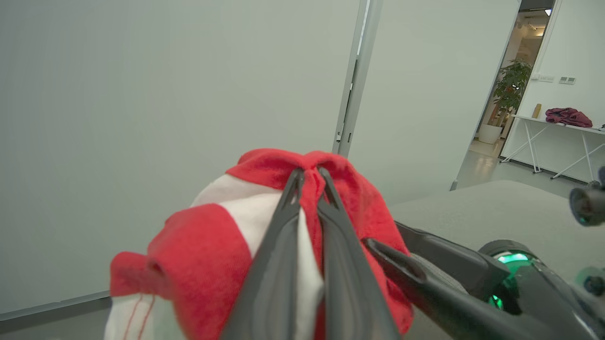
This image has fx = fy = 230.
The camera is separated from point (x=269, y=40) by 54.5 centimetres.
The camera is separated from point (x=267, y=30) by 53.3 centimetres.
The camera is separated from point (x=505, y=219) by 64.1 centimetres.
